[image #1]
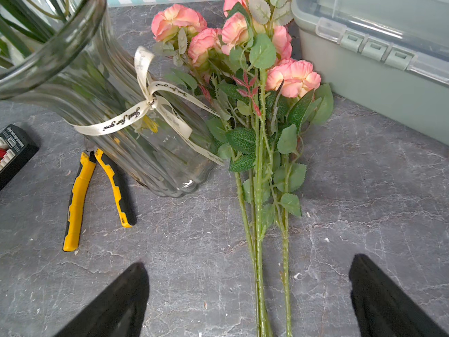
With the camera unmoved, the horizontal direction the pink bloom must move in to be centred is left.
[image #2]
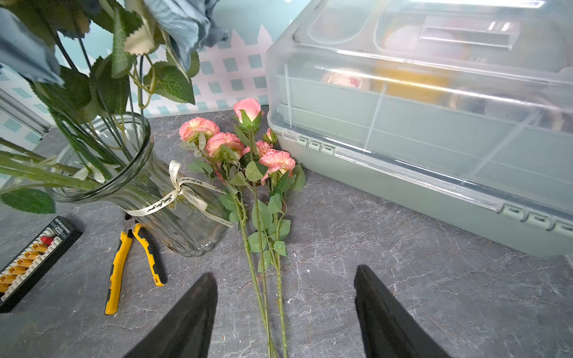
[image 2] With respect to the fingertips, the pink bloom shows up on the left side of the frame.
